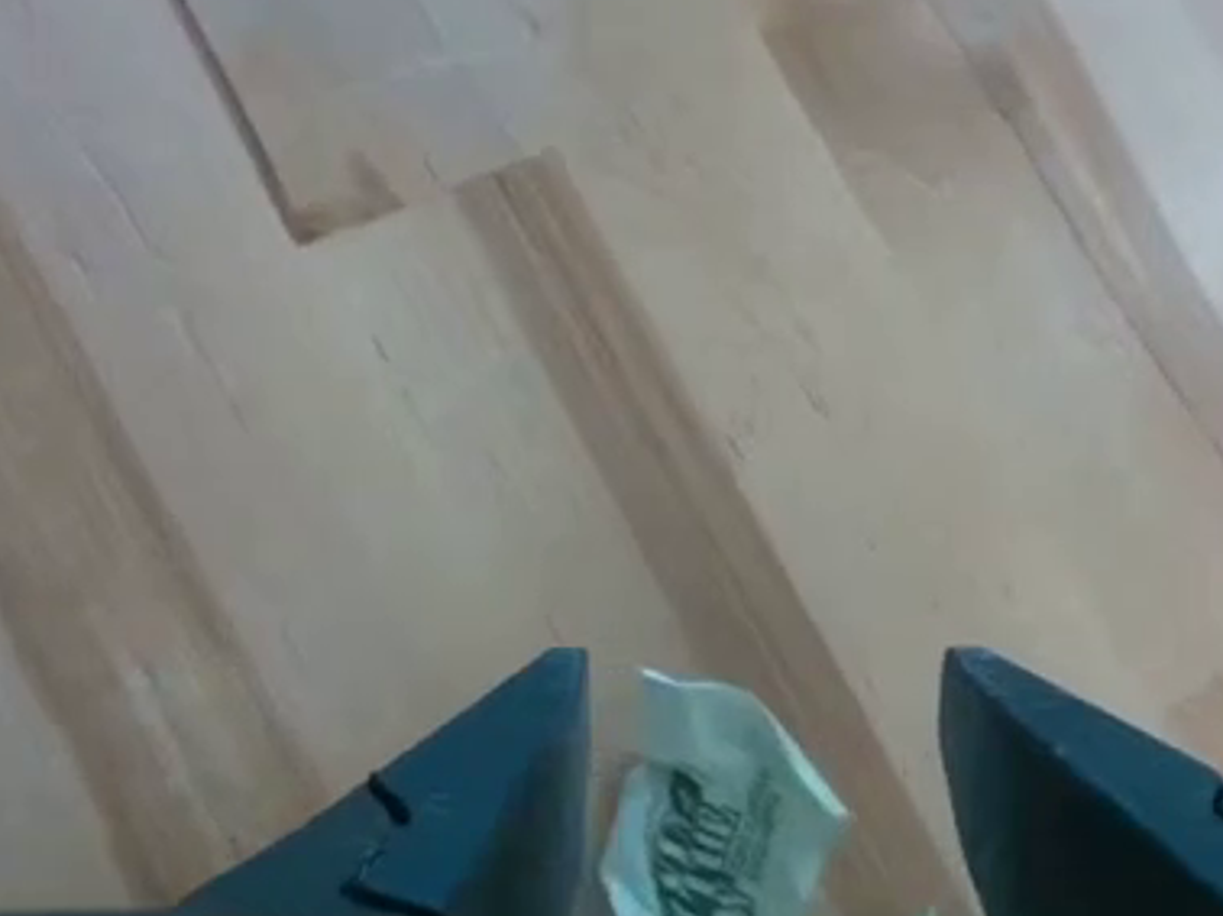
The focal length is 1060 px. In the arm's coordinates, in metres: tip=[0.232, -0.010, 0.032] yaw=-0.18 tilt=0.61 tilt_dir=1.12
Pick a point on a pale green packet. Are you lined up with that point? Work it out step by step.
Pale green packet: pixel (729, 826)
Where the gripper would land if lowered vertically: (710, 724)
Offset right in the picture ≈ 0.003 m
Offset up in the picture ≈ -0.014 m
Picture right, in the arm's axes = (cos(yaw), sin(yaw)) = (cos(-0.18), sin(-0.18)) = (0.984, -0.179)
Picture up, in the arm's axes = (-sin(yaw), cos(yaw)) = (0.179, 0.984)
Move = offset right * picture right + offset up * picture up = 0.003 * (0.984, -0.179) + (-0.014) * (0.179, 0.984) = (0.000, -0.014) m
Goal = tip + move = (0.232, -0.010) + (0.000, -0.014) = (0.232, -0.024) m
Distance to move = sqrt(0.000^2 + (-0.014)^2) = 0.014 m
Lined up (within 0.02 m)? 0.014 < 0.02, so yes
